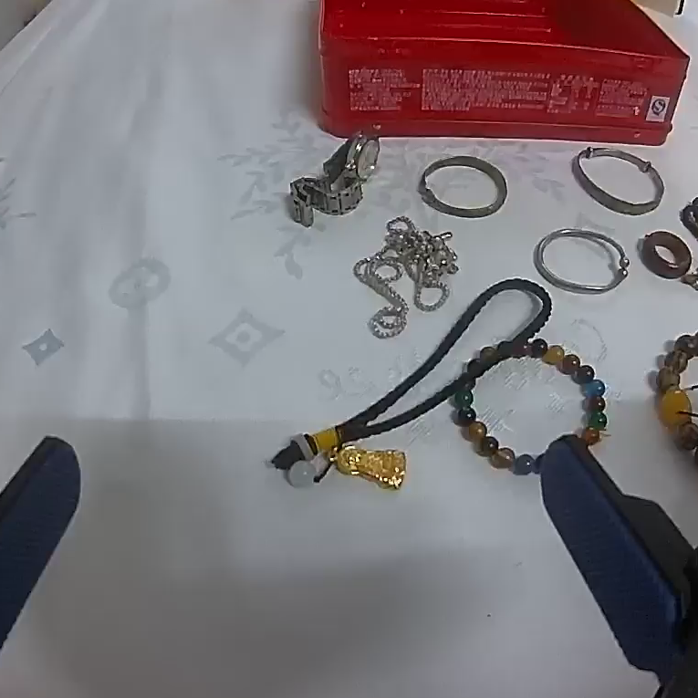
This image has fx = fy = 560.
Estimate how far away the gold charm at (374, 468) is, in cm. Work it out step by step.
True size ≈ 2.7 cm
Endpoints: (334, 466), (406, 470)
Apparent size = sqrt((406 - 334)^2 + (470 - 466)^2) = 72 px
Distance from the camera = focal length * true size / apparent size = 560 * 2.7 / 72 = 21.0 cm
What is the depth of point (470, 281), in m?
0.259
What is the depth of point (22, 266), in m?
0.293
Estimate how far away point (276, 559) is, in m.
0.181
